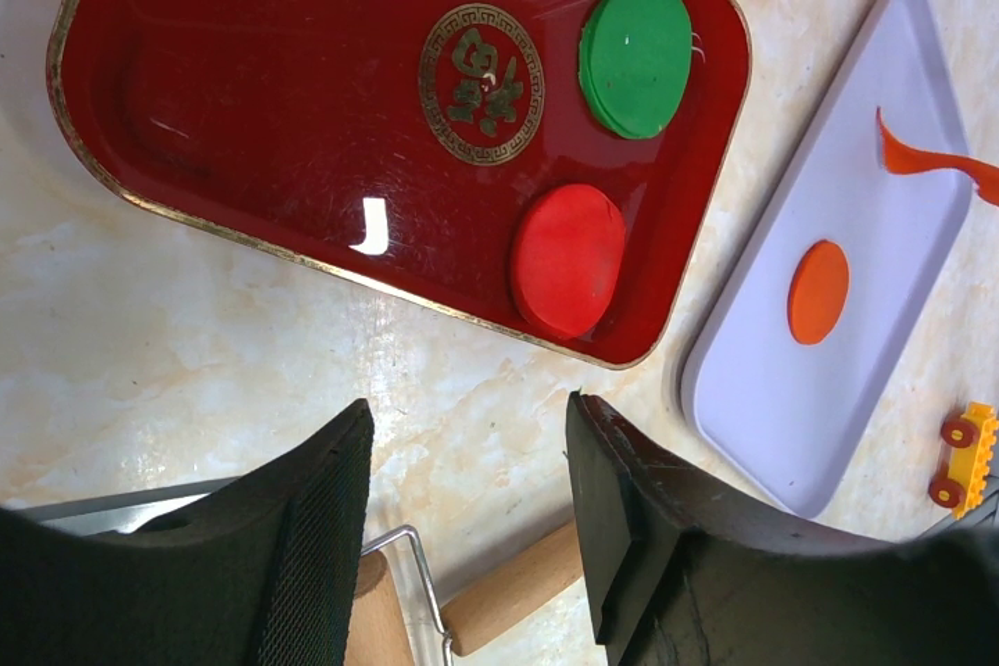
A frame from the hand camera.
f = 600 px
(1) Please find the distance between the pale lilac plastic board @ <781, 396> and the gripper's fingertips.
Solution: 0.307m
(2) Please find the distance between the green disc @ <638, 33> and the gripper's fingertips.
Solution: 0.183m
